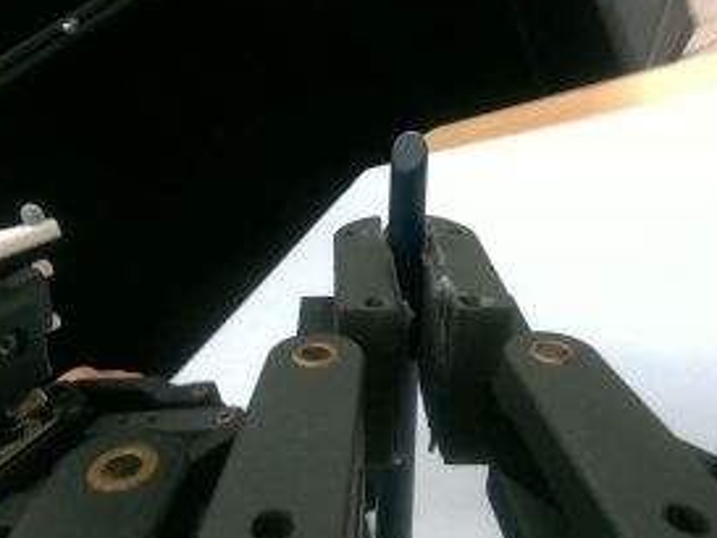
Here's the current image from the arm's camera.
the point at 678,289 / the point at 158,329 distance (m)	1.051
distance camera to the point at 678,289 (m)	0.263
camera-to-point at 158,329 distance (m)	1.151
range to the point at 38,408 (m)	0.166
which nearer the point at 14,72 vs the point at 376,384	point at 376,384
